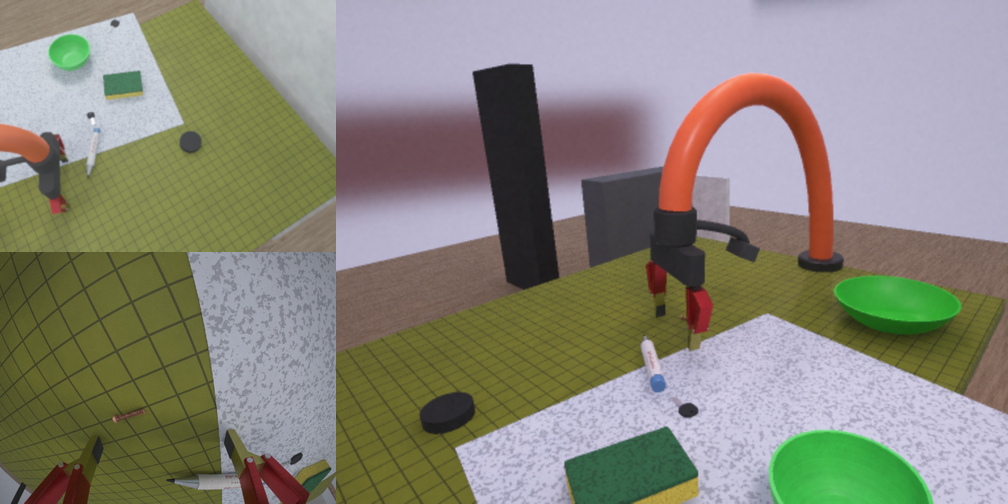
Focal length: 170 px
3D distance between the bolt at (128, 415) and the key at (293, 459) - 0.216 metres
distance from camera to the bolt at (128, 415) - 0.120 metres
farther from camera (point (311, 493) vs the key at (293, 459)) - point (311, 493)
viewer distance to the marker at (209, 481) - 0.149 metres
